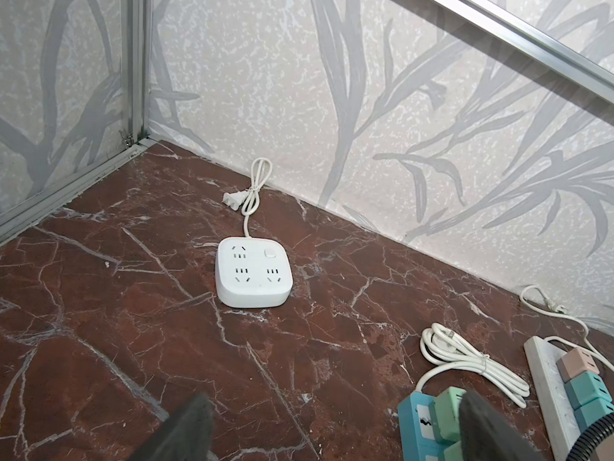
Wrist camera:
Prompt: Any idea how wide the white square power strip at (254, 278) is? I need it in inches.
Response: 3.9

